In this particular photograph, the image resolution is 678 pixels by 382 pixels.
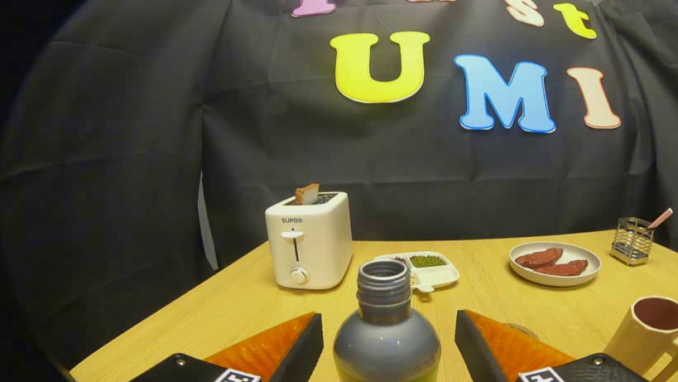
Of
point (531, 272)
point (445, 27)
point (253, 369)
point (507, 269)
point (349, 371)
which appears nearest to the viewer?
point (253, 369)

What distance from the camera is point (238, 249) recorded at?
836mm

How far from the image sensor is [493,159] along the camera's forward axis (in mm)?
667

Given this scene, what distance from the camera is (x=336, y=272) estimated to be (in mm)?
413

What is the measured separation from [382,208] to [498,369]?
67.8 centimetres

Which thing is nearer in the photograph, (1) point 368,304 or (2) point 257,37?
(1) point 368,304

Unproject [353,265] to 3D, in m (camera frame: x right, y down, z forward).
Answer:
(0.024, 0.166, 0.512)

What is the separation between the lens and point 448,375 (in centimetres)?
18.4

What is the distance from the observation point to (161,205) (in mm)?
629

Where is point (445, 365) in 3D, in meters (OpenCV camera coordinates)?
(0.097, 0.199, 0.201)

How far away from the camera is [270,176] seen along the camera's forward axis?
788 mm

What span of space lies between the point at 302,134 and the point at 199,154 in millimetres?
340

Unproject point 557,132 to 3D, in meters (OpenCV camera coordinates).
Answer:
(0.648, -0.228, 0.613)

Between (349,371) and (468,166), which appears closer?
(349,371)

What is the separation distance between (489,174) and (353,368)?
2.364ft

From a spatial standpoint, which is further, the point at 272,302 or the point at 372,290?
the point at 272,302

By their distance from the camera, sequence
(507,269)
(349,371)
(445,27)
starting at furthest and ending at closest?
(445,27) > (507,269) > (349,371)

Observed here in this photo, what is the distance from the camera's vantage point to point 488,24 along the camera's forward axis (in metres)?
0.617

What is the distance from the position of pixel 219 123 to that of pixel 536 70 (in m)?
1.015

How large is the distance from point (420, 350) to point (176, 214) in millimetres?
769

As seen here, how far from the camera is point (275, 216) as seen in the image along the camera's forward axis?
39.5 cm

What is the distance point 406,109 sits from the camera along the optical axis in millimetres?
706

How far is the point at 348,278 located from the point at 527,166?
620 millimetres
